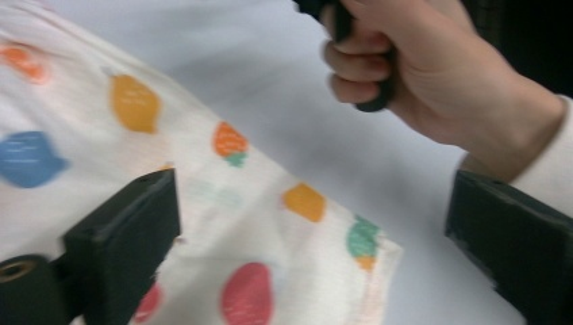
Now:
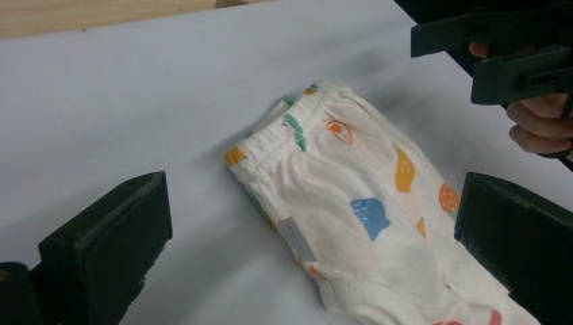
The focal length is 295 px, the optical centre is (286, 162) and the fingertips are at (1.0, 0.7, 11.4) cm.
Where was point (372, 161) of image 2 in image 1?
[71, 92]
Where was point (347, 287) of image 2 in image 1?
out of view
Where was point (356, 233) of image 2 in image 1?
out of view
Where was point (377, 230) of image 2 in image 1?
[50, 175]
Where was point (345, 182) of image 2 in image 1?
out of view
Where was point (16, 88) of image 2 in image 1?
out of view
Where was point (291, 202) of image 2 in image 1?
out of view
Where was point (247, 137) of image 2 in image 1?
out of view
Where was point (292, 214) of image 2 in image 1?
out of view
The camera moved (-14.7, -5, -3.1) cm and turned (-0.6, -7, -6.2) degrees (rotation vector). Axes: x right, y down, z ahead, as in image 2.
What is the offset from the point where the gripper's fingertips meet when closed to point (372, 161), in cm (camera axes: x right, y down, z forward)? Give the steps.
Same point in image 1: (71, 92)
Lens distortion: small
With the camera's turn undone = (71, 92) rotated by (0.6, 7, 6.2) degrees = (129, 75)
Shift in x = 129 − 372 = -243 px
Pixels from centre = 129 − 286 = -157 px
Depth = (focal length × move right − pixels from centre × move ahead) ÷ shift = (295 × (-14.7) − (-157) × (-3.1)) ÷ (-243) = (-4336.5 − 486.7) ÷ (-243) = -4823.2 ÷ (-243) = 19.8 cm
Right of the camera = (x − centre x) × depth ÷ focal length = (372 − 286) × 19.8 ÷ 295 = 5.8 cm
Down from the camera = (y − centre y) × depth ÷ focal length = (161 − 162) × 19.8 ÷ 295 = -0.1 cm
From the fingertips = (right, down, depth) − fingertips = (5.8, -0.1, 19.8) − (1.0, 0.7, 11.4) = (4.8, -0.8, 8.4) cm
Would closing now pinch that exact spot? no
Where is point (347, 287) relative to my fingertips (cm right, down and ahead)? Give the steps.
Same point in image 1: out of view, so can't triangulate
Depth by eye ≈ 15.0 cm
Right of the camera = (x − centre x) × depth ÷ focal length = (347 − 286) × 15.0 ÷ 295 = 3.1 cm
Down from the camera = (y − centre y) × depth ÷ focal length = (287 − 162) × 15.0 ÷ 295 = 6.4 cm
From the fingertips = (right, down, depth) − fingertips = (3.1, 6.4, 15.0) − (1.0, 0.7, 11.4) = (2.1, 5.7, 3.6) cm
Would closing now pinch that exact spot? no
